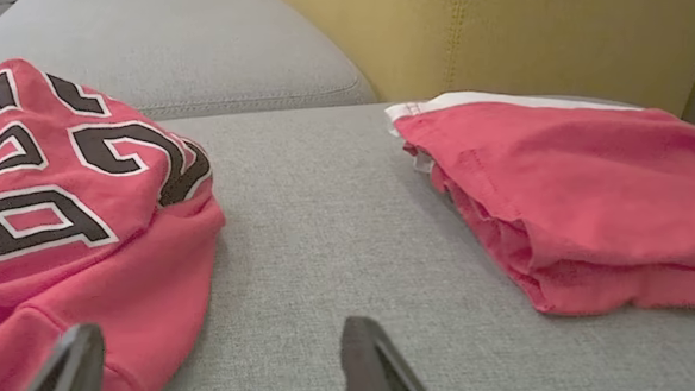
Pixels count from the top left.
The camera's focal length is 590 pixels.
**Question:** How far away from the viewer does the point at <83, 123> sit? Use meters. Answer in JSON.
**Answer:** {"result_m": 0.244}

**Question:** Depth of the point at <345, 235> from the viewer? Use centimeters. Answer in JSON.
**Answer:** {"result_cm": 29.6}

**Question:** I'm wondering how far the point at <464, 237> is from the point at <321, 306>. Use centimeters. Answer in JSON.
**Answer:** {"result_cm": 9.0}

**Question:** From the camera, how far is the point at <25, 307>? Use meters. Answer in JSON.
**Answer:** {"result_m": 0.169}

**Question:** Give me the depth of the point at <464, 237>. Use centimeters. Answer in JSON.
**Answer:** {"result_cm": 30.4}

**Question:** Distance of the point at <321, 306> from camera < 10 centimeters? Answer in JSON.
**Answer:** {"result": false}

